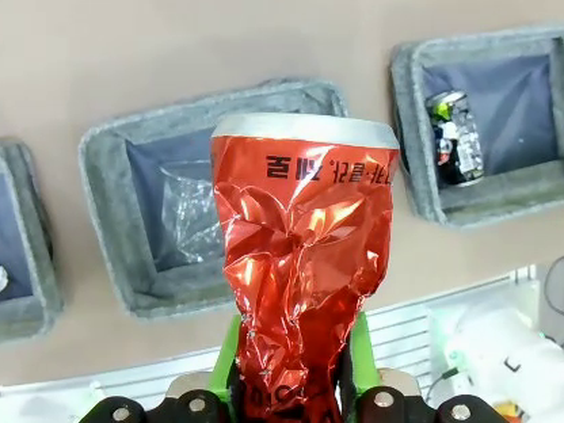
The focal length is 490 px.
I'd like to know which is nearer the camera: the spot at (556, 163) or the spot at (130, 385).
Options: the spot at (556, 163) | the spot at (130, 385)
the spot at (556, 163)
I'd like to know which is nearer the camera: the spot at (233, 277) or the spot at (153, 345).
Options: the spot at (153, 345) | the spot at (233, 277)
the spot at (233, 277)
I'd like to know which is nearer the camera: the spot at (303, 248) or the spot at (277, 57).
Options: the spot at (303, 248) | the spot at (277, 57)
the spot at (303, 248)
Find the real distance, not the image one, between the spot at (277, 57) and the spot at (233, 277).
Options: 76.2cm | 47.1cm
47.1cm
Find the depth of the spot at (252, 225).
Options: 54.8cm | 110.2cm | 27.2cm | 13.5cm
13.5cm
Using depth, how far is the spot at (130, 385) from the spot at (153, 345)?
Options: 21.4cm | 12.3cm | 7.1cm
21.4cm
